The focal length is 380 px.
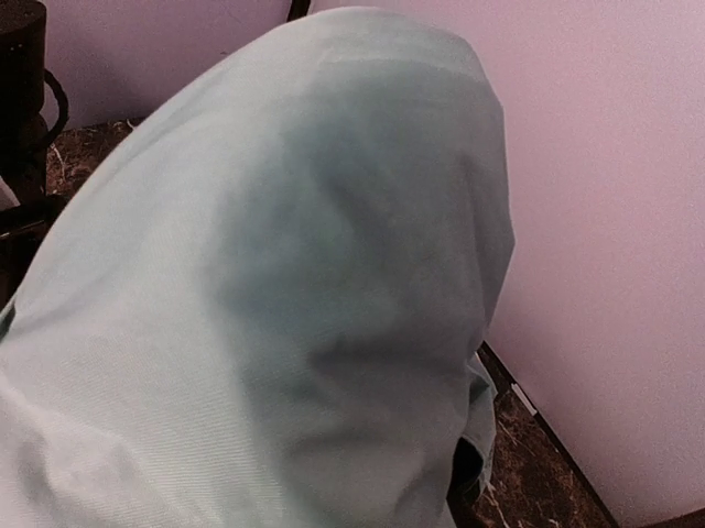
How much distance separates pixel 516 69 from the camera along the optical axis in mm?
424

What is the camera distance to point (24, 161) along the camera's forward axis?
0.507 feet

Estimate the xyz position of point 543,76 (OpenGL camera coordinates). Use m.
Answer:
(0.260, 0.243, -0.398)

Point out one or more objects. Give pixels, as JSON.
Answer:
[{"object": "fabric", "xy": [277, 276]}]

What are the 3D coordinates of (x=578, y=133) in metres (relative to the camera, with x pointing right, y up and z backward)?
(0.294, 0.163, -0.386)

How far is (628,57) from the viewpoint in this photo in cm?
30.3

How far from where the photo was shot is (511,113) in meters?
0.451

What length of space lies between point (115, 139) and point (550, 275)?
768mm

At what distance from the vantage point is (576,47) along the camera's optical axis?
349 millimetres

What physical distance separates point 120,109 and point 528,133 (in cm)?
76.1

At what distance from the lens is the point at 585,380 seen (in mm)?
448

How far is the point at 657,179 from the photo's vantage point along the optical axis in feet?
1.058

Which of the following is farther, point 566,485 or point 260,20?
point 260,20

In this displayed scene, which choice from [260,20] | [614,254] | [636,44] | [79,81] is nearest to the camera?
[636,44]

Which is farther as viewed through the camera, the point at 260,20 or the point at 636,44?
the point at 260,20

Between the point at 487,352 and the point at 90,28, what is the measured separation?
0.906 meters

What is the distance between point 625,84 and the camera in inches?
12.53

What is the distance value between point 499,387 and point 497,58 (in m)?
0.480
